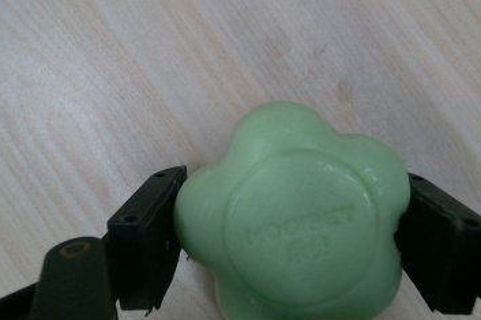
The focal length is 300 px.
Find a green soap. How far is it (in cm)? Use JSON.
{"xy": [289, 210], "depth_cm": 6.1}
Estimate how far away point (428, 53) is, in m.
0.11
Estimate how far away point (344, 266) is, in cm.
7.4
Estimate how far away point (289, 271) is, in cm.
7.2
